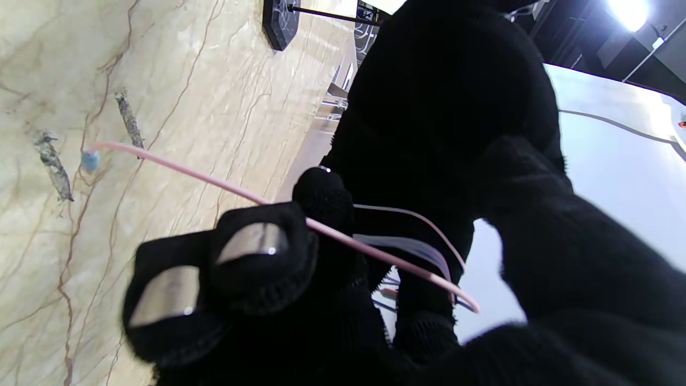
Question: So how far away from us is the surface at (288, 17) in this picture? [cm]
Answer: 36.4 cm

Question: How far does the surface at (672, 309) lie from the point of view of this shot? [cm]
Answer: 4.6 cm

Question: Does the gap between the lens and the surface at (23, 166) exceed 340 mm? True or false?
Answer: false

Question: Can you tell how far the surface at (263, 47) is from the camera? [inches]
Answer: 14.0 in

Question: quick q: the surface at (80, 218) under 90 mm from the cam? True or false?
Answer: false

